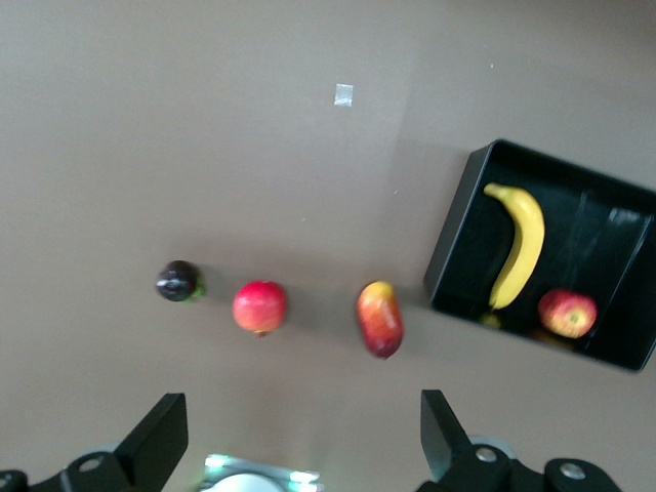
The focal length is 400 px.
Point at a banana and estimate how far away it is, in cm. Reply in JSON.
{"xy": [520, 204], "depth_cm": 57.2}
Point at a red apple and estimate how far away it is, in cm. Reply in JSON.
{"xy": [568, 313], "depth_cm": 58.2}
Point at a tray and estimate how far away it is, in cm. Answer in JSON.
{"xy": [598, 255], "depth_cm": 62.1}
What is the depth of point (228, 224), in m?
0.616
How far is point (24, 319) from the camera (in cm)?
65.6
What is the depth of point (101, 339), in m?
0.662
